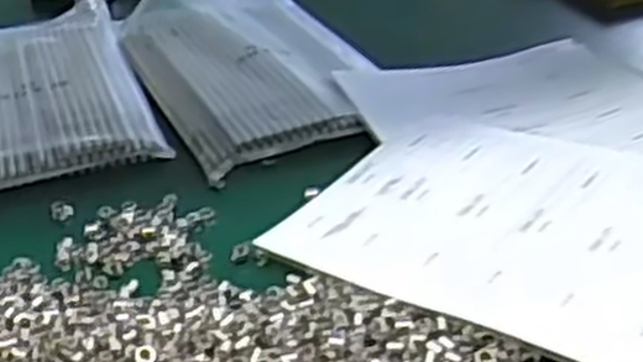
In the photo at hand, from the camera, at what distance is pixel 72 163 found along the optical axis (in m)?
0.729

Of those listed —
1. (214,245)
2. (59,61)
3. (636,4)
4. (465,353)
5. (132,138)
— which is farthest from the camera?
(636,4)

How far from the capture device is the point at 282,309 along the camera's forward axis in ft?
1.819

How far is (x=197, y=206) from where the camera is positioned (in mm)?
678

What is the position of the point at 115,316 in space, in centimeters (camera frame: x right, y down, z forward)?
(-11.8, 7.8, 55.5)

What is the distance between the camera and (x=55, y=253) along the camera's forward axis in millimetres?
633

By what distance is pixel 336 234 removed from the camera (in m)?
0.625

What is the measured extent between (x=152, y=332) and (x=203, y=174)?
0.684 feet

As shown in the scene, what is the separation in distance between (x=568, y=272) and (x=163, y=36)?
491 millimetres

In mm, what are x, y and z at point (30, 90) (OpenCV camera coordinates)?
(-251, -78, 824)

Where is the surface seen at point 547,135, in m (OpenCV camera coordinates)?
(0.160, -0.033, 0.722)

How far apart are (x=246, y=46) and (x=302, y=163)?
190 millimetres

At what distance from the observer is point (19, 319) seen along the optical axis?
569 millimetres

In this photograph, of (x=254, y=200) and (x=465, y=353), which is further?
(x=254, y=200)

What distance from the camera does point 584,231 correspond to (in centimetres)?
60.3

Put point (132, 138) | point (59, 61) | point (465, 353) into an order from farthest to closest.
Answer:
1. point (59, 61)
2. point (132, 138)
3. point (465, 353)

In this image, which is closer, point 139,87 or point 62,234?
point 62,234

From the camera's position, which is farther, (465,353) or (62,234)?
(62,234)

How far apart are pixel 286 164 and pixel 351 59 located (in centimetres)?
17.2

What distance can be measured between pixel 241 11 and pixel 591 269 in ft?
1.633

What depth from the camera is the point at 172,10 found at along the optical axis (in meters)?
0.966

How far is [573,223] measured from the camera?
2.004 ft

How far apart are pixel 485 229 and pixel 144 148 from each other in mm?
275
